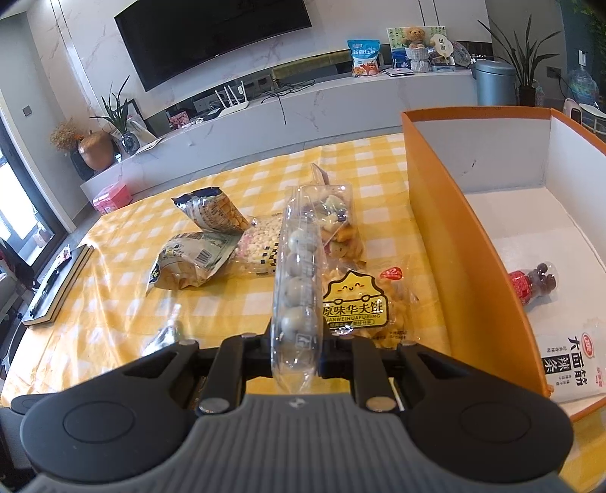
**Figure out whether the red-labelled bottle at (530, 284) or the spot at (333, 52) is nearer the camera.**
red-labelled bottle at (530, 284)

**Figure out whether the flat box at (57, 284) or the spot at (82, 378) is nearer the camera.**
spot at (82, 378)

**Figure out whether the yellow waffle bag at (356, 307) or the mixed biscuit bag at (336, 231) is nearer the camera.**
yellow waffle bag

**Figure out whether the spot at (413, 44) or the white puff bag at (257, 247) is nearer the camera.**
white puff bag at (257, 247)

**Figure out whether the orange box at (454, 242) or the spot at (155, 146) is nearer the camera.**
orange box at (454, 242)

